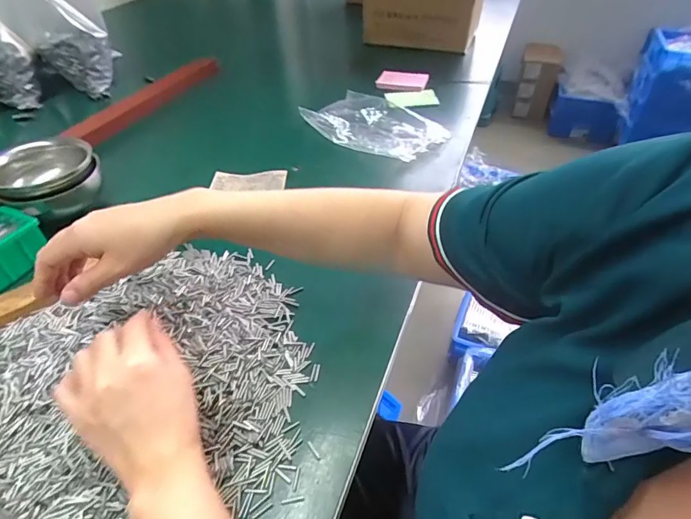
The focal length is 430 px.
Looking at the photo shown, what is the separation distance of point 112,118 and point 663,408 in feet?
3.481

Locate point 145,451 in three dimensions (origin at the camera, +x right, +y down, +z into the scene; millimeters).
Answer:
(-128, 123, 275)

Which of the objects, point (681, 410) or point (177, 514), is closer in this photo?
point (681, 410)

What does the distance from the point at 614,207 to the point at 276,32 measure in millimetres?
2028

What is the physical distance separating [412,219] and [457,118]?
0.746 metres

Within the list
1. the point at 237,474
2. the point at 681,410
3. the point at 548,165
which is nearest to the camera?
the point at 681,410

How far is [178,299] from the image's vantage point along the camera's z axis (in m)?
0.457

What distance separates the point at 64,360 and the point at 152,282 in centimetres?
11.4

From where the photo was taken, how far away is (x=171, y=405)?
0.292 m

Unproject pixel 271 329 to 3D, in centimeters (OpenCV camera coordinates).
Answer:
(-7.5, 7.2, 44.0)

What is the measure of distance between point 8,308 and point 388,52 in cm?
100.1

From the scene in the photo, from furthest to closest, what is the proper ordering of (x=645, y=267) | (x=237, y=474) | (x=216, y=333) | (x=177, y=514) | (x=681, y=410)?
(x=216, y=333), (x=237, y=474), (x=177, y=514), (x=645, y=267), (x=681, y=410)

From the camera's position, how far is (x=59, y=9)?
0.782 meters

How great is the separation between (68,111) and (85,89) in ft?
0.387

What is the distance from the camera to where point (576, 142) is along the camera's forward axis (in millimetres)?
2497

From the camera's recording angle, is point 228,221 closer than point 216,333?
Yes

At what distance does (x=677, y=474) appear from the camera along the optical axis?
16.4 centimetres

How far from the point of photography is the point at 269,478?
0.338 metres

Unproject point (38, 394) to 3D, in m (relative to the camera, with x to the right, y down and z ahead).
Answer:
(-0.269, 0.119, 0.378)

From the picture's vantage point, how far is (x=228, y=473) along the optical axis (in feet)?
1.114

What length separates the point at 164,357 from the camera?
314 millimetres

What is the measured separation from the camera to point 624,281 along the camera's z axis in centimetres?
19.9

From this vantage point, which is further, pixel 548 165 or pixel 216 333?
pixel 548 165
